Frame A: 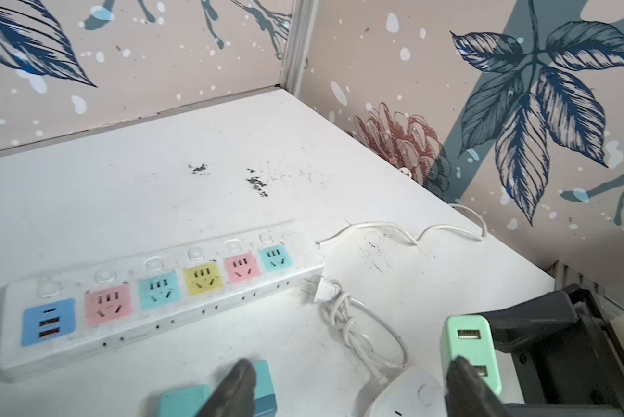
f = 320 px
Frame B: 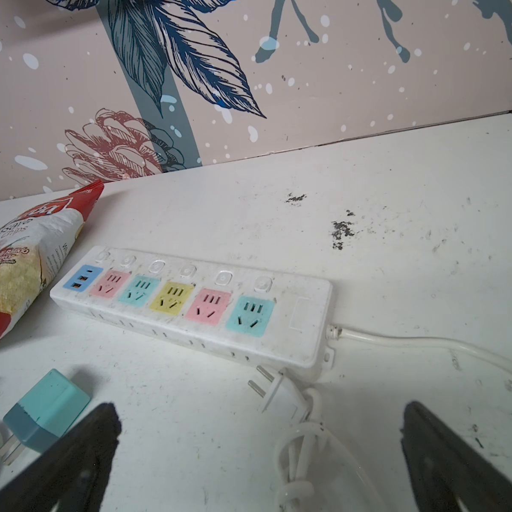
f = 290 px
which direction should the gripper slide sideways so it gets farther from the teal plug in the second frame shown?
Right
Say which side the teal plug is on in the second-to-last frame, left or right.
Right
